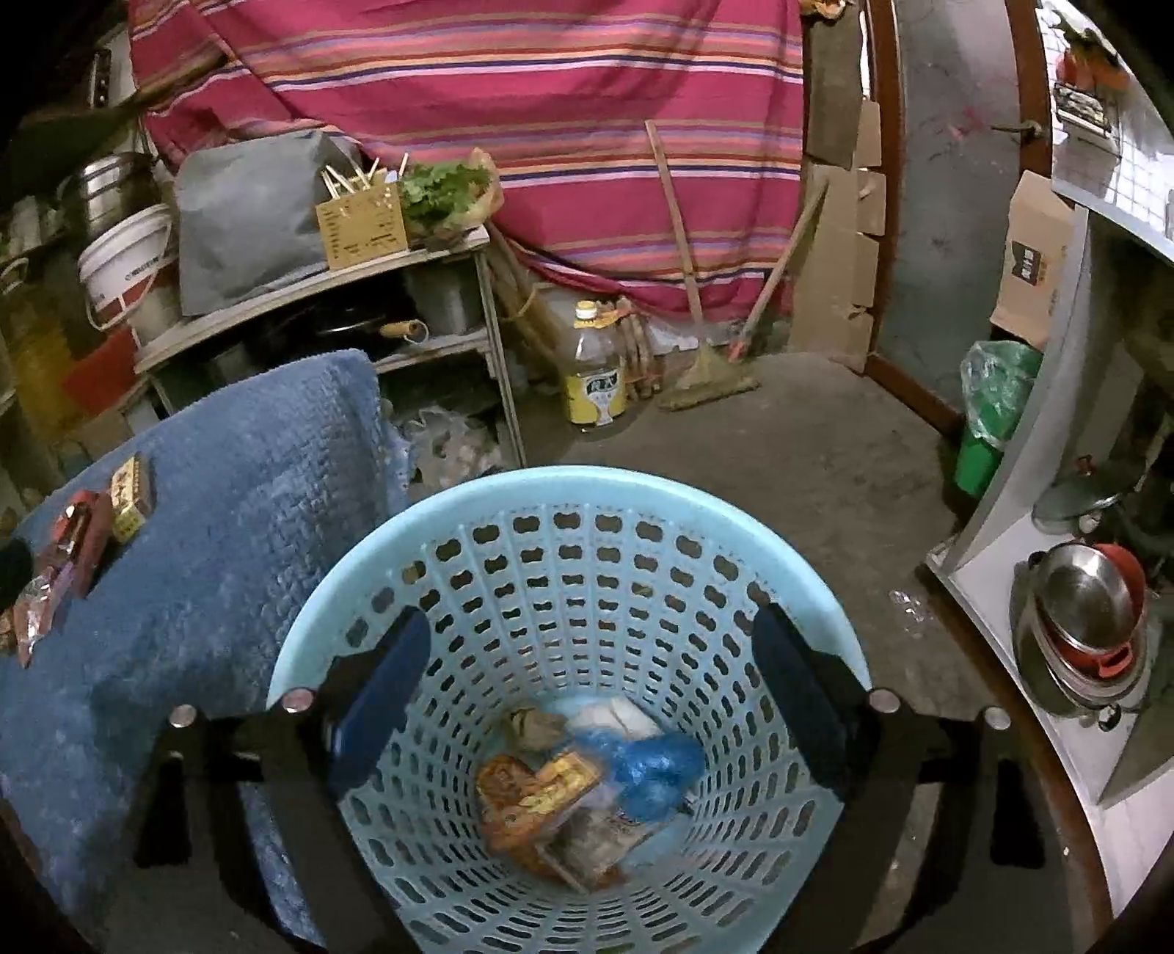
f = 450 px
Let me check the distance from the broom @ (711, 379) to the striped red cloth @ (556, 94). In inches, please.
Roughly 35.1 in.
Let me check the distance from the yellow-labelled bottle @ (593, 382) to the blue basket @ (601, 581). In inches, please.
Roughly 31.9 in.
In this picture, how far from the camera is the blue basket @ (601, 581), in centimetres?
Looks like 27.8 cm.
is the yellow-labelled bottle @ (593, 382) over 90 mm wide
yes
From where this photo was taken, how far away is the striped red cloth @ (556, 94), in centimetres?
Its depth is about 79.5 cm.
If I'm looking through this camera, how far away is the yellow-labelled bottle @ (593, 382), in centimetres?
Close to 103.3 cm.
